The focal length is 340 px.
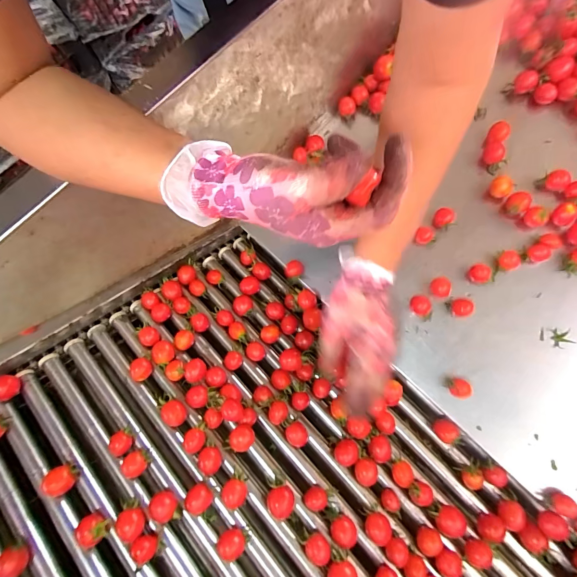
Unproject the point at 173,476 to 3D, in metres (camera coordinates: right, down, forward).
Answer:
(-0.130, 0.212, 0.385)

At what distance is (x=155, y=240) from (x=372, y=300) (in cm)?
29.5

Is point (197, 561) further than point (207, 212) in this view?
Yes

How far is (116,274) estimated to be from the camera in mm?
440

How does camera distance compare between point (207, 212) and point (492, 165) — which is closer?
point (207, 212)

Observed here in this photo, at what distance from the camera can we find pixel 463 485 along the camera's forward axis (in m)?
0.427

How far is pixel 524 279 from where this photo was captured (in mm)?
453

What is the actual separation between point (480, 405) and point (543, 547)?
0.515ft

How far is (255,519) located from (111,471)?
6.66 inches

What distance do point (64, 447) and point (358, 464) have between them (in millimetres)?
341

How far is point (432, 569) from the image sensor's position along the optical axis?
0.372 m

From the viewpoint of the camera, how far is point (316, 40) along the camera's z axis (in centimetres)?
41.9

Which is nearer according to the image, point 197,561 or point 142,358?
point 197,561

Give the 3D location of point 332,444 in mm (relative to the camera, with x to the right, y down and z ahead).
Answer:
(56, 198, 435)

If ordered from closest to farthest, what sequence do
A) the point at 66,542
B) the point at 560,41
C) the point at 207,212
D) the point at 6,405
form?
the point at 207,212 → the point at 66,542 → the point at 6,405 → the point at 560,41

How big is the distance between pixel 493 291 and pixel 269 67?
1.306 feet

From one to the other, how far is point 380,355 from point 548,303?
251 mm

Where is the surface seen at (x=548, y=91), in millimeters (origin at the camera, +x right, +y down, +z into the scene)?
(357, -271, 469)

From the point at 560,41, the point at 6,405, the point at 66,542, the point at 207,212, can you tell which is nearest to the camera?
the point at 207,212

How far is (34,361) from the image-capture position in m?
0.427

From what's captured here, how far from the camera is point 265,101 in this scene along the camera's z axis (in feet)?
1.400

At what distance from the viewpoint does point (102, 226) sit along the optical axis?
0.384 m

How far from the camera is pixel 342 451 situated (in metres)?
0.409
